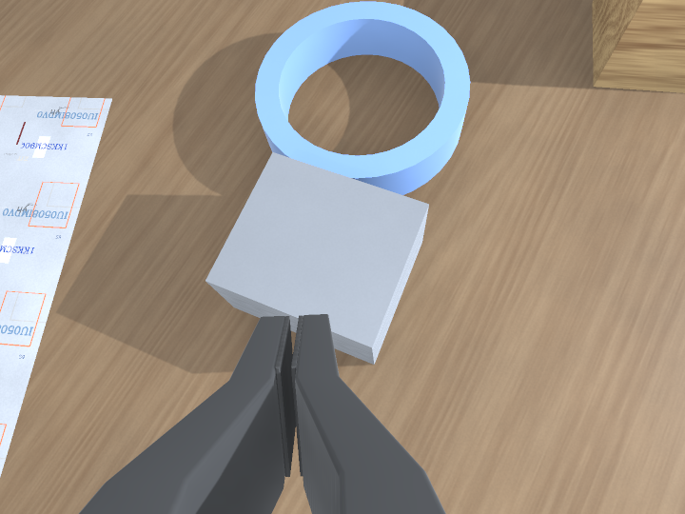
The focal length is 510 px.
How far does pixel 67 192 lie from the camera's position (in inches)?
9.97

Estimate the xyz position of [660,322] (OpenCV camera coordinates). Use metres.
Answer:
(0.130, 0.027, 0.209)

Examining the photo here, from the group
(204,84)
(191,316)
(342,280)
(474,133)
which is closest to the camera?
(342,280)

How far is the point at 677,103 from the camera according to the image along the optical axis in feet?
0.801

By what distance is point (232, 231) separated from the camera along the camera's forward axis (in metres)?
0.196

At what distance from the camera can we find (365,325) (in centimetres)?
17.9

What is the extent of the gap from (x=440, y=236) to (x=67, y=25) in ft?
0.805

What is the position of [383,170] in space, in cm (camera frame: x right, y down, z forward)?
(1.8, -3.6, 21.6)

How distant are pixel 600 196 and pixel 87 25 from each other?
289 millimetres

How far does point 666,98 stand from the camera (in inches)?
9.66

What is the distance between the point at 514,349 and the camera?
210mm

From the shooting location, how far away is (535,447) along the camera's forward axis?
0.644 ft

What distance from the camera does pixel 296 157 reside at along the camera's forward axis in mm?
222

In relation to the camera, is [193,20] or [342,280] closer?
[342,280]

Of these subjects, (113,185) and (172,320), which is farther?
(113,185)

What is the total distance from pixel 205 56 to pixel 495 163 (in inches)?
6.44

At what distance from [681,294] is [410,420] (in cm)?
12.5
